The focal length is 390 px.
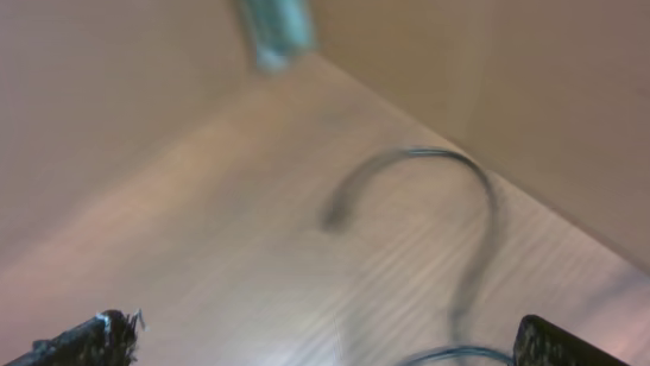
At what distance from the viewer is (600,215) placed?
266mm

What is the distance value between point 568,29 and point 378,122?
0.189m

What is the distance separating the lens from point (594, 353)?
7.0 cm

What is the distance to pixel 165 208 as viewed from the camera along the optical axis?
361 mm

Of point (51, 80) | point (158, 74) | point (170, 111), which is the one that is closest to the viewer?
point (51, 80)

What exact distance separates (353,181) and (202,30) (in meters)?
0.205

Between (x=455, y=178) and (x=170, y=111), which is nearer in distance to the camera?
(x=455, y=178)

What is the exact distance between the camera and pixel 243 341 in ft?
0.937

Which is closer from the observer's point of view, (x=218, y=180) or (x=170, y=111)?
(x=218, y=180)

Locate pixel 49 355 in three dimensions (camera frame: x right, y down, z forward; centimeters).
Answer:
(-5.0, 3.1, 6.9)

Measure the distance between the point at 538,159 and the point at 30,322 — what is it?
0.429 m

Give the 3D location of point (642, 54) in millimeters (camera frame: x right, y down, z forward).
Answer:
(153, -62, 184)

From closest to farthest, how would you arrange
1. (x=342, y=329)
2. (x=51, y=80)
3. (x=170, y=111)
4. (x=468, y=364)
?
(x=468, y=364), (x=342, y=329), (x=51, y=80), (x=170, y=111)

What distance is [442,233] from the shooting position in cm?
30.5

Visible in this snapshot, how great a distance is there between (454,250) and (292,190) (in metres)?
0.147

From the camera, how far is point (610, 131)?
0.727 feet

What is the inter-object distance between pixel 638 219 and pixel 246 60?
0.375 meters

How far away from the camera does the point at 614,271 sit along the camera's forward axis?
269mm

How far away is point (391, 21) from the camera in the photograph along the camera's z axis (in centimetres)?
31.2

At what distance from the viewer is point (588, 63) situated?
0.208m

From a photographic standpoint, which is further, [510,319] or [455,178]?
[455,178]

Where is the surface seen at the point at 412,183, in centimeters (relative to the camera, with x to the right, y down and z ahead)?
(7.6, 0.1, 33.3)

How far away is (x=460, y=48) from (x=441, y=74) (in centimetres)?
3.3
